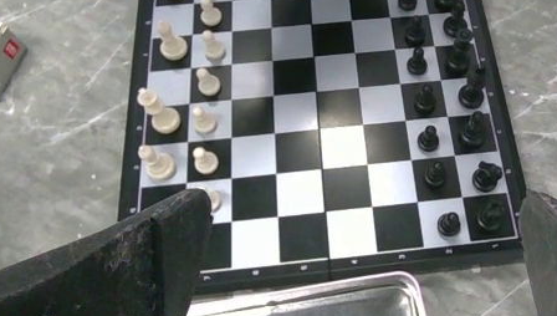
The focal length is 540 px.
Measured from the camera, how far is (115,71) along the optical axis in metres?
0.47

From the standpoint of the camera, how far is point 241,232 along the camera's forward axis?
0.38 m

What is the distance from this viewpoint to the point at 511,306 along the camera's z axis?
1.121ft

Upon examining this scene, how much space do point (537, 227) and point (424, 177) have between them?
25.0cm

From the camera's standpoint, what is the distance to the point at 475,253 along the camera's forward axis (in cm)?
34.5

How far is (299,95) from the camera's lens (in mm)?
411

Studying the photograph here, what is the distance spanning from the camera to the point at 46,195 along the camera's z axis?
431mm

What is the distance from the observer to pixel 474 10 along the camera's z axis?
0.42 metres

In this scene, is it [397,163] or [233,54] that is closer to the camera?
[397,163]

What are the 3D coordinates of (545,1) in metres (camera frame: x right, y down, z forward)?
(0.230, -0.136, 0.430)

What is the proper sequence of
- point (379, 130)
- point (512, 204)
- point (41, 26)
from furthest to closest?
point (41, 26), point (379, 130), point (512, 204)

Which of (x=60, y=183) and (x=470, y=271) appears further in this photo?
(x=60, y=183)

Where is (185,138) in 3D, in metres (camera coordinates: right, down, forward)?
(-0.065, -0.014, 0.413)

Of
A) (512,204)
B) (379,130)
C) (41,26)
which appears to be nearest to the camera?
(512,204)

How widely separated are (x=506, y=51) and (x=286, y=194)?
8.48 inches

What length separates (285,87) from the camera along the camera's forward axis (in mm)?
416

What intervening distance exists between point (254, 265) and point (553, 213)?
0.891 ft

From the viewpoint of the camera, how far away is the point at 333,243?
14.31 inches

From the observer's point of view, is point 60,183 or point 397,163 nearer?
point 397,163

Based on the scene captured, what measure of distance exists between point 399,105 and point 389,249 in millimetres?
109

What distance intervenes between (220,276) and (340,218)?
0.283 ft

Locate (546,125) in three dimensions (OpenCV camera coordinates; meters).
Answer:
(0.206, -0.025, 0.386)
